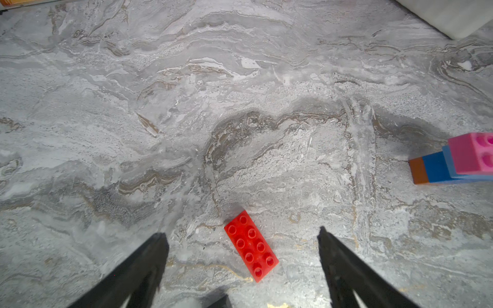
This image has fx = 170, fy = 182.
Question: How far do you have to raise or lower the gripper, in its own frame, to point straight at the red lego brick seen at column 255, row 252? Roughly is fine. Don't use digits.
Answer: Down: ninety-eight millimetres.

Question: camera to the red lego brick seen at column 255, row 252 distance pls
Roughly is fine. Don't use digits.
Answer: One hundred ninety-two millimetres.

Question: Left/right offset of the red lego brick seen at column 255, row 252 with respect to the end effector? Roughly is fine. Don't use digits.
Answer: Right: fourteen millimetres.

